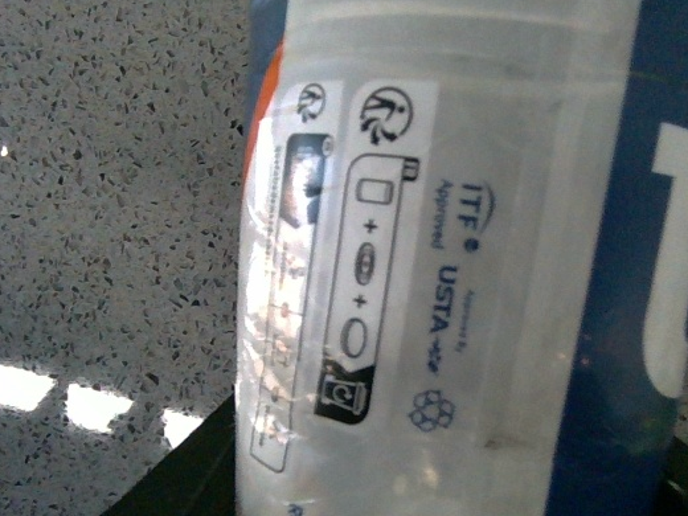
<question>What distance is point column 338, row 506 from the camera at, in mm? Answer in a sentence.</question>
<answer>The depth is 61mm.</answer>
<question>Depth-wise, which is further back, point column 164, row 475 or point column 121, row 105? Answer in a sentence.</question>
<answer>Point column 121, row 105 lies farther out.</answer>
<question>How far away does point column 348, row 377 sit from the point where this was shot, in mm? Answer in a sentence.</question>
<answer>That's 62mm.</answer>
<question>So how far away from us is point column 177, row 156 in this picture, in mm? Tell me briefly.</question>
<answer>140mm or so.</answer>
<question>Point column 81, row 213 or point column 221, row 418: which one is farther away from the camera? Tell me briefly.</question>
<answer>Point column 81, row 213, I'd say.</answer>
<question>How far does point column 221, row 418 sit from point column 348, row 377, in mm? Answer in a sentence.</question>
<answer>My estimate is 31mm.</answer>
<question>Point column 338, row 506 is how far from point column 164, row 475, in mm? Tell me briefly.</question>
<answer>Best guess: 25mm.</answer>
